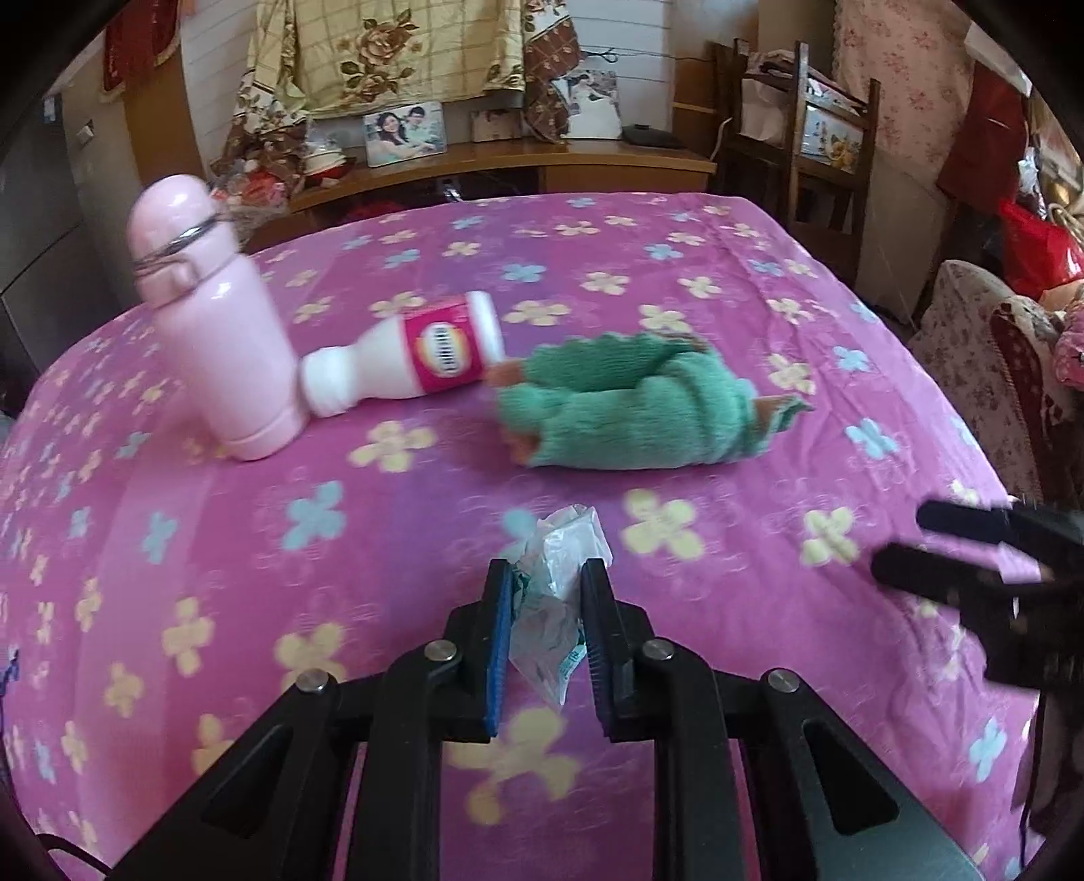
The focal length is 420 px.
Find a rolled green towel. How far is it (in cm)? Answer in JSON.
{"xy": [637, 411], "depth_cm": 16.4}
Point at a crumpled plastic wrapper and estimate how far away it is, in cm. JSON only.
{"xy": [557, 597], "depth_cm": 11.1}
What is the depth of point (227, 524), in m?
0.178
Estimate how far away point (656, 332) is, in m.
0.263
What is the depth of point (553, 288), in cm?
30.3
